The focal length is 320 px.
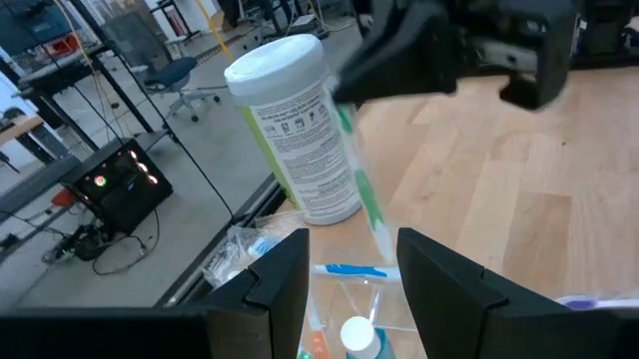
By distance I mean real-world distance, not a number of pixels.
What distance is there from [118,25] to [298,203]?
356.8 cm

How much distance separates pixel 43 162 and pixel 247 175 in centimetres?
141.7

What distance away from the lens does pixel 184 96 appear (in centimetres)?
353.0

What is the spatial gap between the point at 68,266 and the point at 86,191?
556mm

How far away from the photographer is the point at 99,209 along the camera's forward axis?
6.747 ft

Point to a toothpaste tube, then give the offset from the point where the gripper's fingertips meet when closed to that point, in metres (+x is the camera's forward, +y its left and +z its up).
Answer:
(360, 337), offset (0.097, -0.015, -0.080)

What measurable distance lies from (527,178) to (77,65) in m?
3.118

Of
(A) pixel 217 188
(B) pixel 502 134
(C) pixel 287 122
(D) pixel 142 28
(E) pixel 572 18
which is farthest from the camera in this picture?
(D) pixel 142 28

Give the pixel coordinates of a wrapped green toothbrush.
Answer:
(361, 194)

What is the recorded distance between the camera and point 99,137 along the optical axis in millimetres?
2851

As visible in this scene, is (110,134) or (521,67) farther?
(110,134)

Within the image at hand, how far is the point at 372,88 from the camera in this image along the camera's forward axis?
0.682ft

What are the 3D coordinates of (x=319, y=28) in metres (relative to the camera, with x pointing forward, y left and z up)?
(4.460, 0.044, 2.138)

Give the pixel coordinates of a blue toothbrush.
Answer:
(343, 269)

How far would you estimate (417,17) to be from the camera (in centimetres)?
19.0

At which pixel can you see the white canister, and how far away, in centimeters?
(299, 130), 33.2 centimeters

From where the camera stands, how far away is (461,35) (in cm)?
18.7

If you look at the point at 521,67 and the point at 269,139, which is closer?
the point at 521,67

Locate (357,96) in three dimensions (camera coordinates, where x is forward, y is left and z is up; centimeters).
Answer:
(20.9, -2.3, 5.6)

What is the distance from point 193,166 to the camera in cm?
263.3

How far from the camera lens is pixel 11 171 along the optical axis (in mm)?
2298
